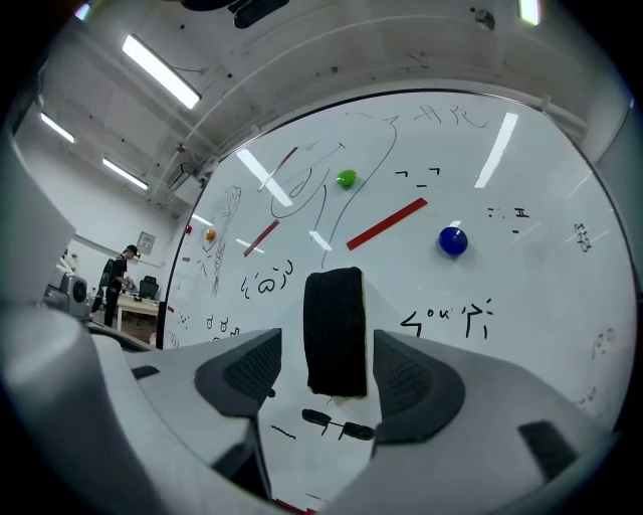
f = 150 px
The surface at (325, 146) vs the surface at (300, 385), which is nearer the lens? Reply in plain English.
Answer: Comparing the surface at (325, 146) and the surface at (300, 385), the smaller distance from the camera belongs to the surface at (300, 385).
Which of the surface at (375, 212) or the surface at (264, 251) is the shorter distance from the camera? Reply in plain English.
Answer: Out of the surface at (375, 212) and the surface at (264, 251), closest to the camera is the surface at (375, 212).
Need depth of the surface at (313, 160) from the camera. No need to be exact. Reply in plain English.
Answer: In camera coordinates, the surface at (313, 160) has a depth of 0.25 m.
